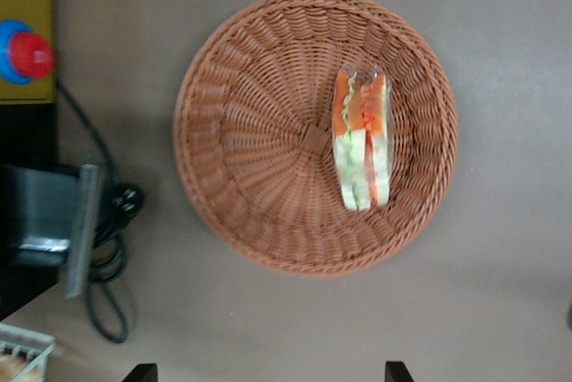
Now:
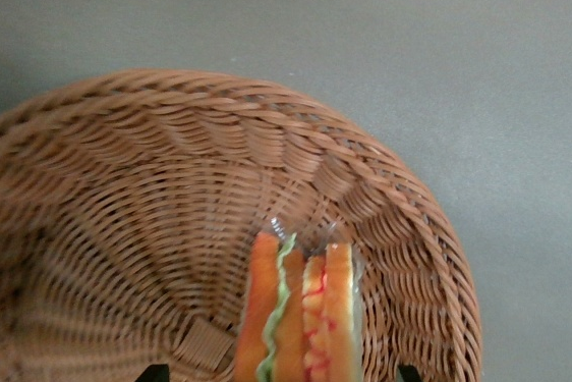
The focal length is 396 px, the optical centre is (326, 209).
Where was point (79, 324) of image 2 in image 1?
[252, 136]
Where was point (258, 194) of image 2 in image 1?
[335, 56]
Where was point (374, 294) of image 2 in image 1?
[402, 109]
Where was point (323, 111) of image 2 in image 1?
[364, 0]
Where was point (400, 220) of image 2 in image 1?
[408, 53]
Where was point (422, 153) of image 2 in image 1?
[423, 24]
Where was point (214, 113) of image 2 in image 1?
[314, 9]
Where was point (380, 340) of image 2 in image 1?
[407, 136]
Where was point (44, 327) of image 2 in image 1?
[235, 140]
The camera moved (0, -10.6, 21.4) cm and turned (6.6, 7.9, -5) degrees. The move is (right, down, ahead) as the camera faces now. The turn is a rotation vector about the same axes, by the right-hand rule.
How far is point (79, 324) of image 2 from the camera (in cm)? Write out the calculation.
In image 1: (252, 136)
Lens distortion: small
With the camera's turn undone = (252, 136) rotated by (-6.6, -7.9, 5) degrees = (200, 172)
Shift in y = 172 − 324 = -152 px
Pixels from centre = 172 − 209 = -37 px
Depth = (focal length × move down − pixels from centre × move ahead) / shift = (396 × (-10.6) − (-37) × 21.4) / (-152) = (-4197.6 − (-791.8)) / (-152) = -3405.8 / (-152) = 22.4 cm
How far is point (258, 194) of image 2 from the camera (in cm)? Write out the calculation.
In image 1: (335, 56)
Lens distortion: small
With the camera's turn undone = (335, 56) rotated by (-6.6, -7.9, 5) degrees = (292, 105)
Shift in y = 105 − 194 = -89 px
Pixels from centre = 105 − 209 = -104 px
Depth = (focal length × move down − pixels from centre × move ahead) / shift = (396 × (-10.6) − (-104) × 21.4) / (-89) = (-4197.6 − (-2225.6)) / (-89) = -1972 / (-89) = 22.2 cm
